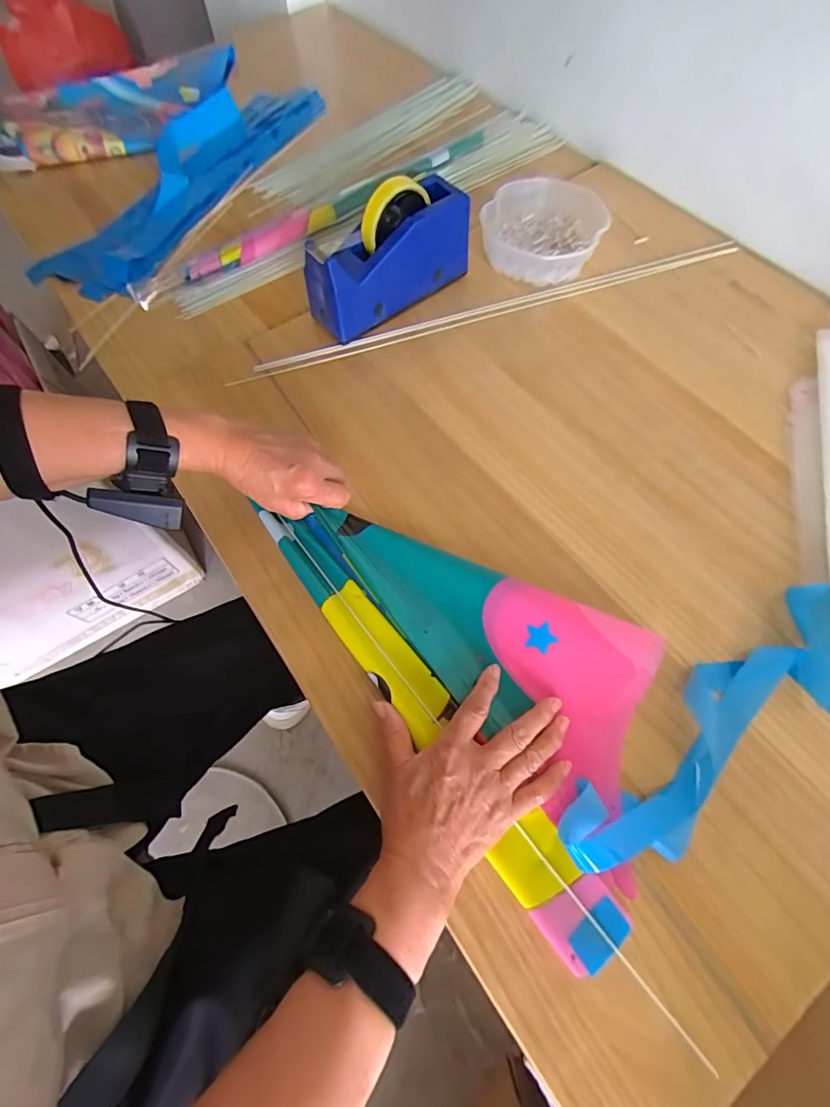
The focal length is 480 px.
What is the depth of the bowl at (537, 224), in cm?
61.3
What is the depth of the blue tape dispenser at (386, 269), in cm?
54.9
